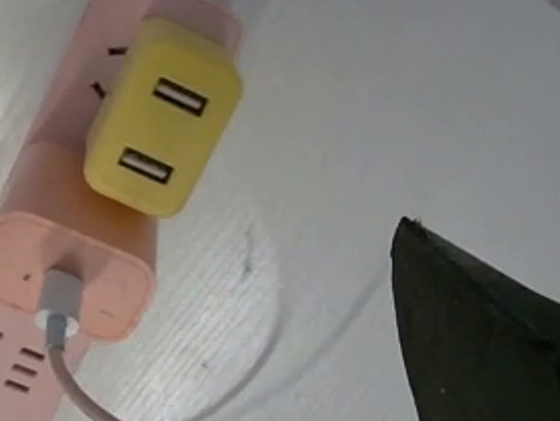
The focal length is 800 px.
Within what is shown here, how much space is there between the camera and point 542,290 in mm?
295

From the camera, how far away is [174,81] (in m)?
0.176

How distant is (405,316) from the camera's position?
146 mm

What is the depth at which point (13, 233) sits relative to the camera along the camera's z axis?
0.182 metres

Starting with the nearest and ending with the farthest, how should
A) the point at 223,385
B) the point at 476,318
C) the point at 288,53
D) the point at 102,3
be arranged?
the point at 476,318
the point at 102,3
the point at 288,53
the point at 223,385

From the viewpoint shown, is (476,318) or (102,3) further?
(102,3)

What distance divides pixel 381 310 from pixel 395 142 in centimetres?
6.2

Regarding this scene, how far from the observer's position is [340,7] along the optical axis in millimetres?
246

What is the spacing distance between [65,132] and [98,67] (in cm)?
2.1

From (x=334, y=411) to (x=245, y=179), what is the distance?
0.097m

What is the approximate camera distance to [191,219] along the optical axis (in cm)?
26.4

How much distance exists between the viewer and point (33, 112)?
0.242m

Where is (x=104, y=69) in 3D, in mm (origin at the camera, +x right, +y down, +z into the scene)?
(-49, -39, 215)

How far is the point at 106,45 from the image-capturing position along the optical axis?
0.213m

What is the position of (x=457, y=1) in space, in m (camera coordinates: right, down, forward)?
(0.055, -0.066, 0.252)

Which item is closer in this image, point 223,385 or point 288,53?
point 288,53

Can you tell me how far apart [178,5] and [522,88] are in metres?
0.119

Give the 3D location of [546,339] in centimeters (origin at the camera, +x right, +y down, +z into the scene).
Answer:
(3.0, 1.4, 9.6)

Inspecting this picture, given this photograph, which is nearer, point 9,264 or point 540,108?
point 9,264

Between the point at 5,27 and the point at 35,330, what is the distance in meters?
0.094

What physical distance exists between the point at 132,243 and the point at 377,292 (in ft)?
0.395

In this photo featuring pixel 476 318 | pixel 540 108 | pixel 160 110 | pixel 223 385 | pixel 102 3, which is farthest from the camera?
pixel 223 385

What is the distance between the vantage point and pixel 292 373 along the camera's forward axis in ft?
0.959
